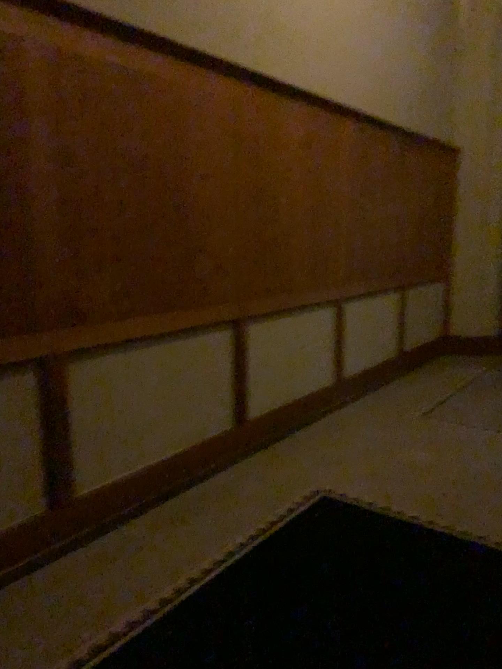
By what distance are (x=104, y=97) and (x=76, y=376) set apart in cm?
118

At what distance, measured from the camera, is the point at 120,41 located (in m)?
2.36

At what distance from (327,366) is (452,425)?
3.12ft

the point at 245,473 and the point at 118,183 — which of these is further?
the point at 245,473

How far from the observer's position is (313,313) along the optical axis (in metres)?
3.87

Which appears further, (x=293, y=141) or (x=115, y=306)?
(x=293, y=141)

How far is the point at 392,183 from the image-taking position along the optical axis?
15.1 ft

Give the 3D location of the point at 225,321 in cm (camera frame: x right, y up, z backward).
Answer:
(-14, 3, -313)

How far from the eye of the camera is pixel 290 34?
3363mm

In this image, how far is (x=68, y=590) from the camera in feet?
7.02

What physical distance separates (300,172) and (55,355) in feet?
6.53

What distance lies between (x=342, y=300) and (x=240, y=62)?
71.7 inches

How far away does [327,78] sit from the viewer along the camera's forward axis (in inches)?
144

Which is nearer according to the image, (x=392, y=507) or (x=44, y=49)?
(x=44, y=49)

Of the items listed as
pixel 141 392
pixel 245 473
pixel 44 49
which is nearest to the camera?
pixel 44 49

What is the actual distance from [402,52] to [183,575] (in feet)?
14.0

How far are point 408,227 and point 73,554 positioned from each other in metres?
3.79

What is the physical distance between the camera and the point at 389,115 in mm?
4430

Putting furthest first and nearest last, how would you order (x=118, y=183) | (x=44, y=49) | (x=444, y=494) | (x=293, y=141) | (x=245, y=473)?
(x=293, y=141) > (x=245, y=473) > (x=444, y=494) > (x=118, y=183) > (x=44, y=49)

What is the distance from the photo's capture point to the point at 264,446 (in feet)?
11.5

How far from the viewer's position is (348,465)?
3.24 meters

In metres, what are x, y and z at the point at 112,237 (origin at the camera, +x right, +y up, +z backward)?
(-0.60, 0.39, -2.44)

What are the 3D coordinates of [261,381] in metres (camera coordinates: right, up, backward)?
(0.07, -0.34, -3.49)
